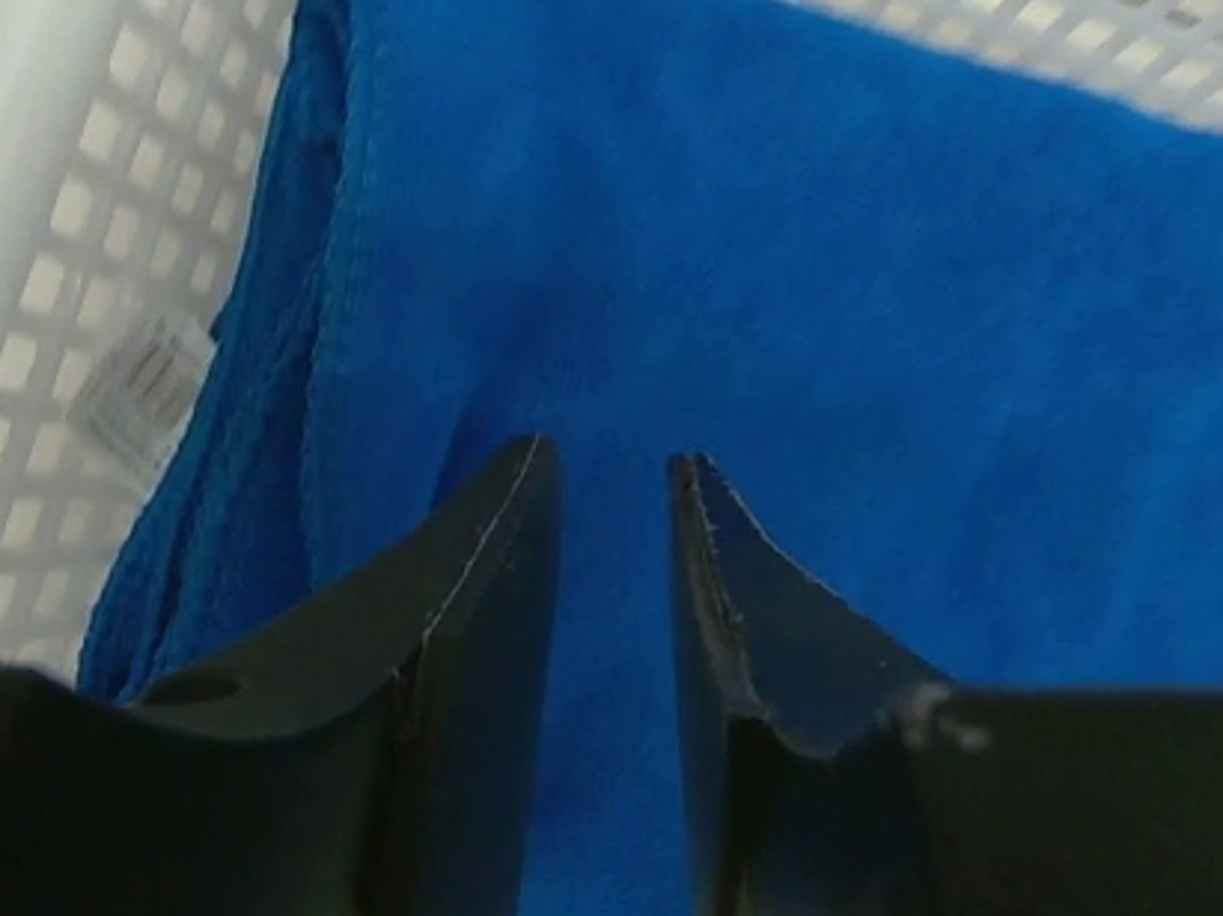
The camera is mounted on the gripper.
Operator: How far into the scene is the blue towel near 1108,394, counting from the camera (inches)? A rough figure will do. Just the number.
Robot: 9
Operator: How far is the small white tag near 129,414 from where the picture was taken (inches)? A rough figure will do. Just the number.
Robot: 7
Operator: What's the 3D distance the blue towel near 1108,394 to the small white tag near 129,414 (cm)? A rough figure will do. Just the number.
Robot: 17
